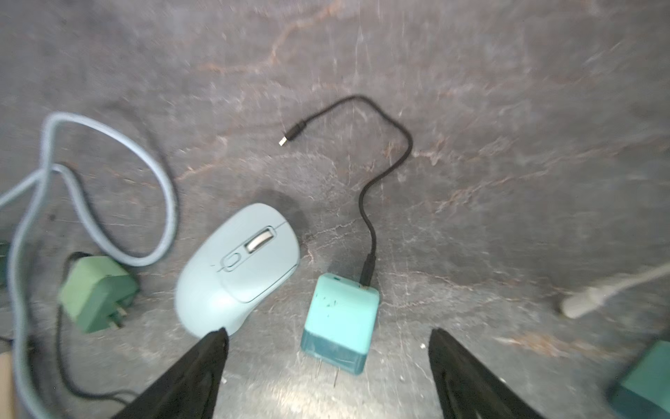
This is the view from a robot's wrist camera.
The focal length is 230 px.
<question>Lateral offset, tool tip to the blue wireless mouse? No need to be exact.</question>
<answer>The arm's lateral step to align the jaws with the blue wireless mouse is 6 centimetres left.</answer>
<question>Is the teal plug block on the gripper's line, within 5 centimetres? Reply YES or NO.</question>
<answer>YES</answer>
